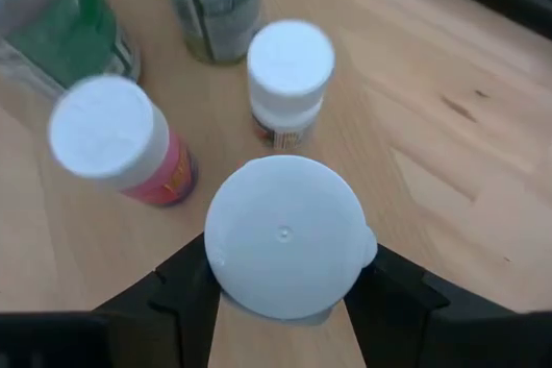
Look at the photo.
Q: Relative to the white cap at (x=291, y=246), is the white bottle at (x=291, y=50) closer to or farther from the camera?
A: farther
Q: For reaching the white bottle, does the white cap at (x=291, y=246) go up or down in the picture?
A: up
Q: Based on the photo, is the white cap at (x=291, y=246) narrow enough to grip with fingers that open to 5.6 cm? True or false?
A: True
